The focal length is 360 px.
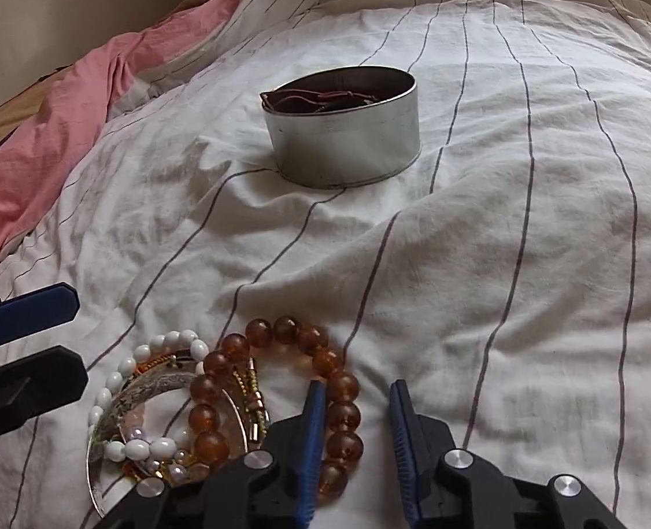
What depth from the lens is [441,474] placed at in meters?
0.068

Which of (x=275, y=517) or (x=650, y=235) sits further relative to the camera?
(x=650, y=235)

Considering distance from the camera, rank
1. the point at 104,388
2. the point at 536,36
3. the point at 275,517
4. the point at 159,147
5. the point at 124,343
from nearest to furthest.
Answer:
the point at 275,517 → the point at 104,388 → the point at 124,343 → the point at 159,147 → the point at 536,36

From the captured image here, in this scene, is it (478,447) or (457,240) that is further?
(457,240)

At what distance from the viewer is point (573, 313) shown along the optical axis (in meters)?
0.110

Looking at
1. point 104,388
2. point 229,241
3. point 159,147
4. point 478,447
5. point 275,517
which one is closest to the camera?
point 275,517

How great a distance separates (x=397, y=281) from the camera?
13.7cm

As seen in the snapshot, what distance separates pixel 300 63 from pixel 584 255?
36.9 centimetres

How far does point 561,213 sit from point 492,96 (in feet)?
0.488

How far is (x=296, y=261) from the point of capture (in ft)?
0.529

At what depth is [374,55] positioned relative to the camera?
36.6 cm

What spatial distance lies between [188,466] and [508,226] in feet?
0.514

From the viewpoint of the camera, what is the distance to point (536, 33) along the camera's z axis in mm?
386

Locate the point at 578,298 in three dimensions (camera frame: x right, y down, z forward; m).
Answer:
(0.097, 0.011, 0.112)

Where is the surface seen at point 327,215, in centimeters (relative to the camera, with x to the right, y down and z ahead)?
(0.1, -2.4, 17.0)

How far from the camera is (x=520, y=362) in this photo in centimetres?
10.7

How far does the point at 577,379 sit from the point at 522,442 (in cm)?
3.1

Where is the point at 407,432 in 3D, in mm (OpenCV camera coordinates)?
(22, 45, 86)

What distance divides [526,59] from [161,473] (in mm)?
457

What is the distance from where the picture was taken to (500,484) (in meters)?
0.061

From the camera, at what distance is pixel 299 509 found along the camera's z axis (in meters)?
0.062

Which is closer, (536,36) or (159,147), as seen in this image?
(159,147)

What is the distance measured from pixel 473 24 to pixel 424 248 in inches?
19.87
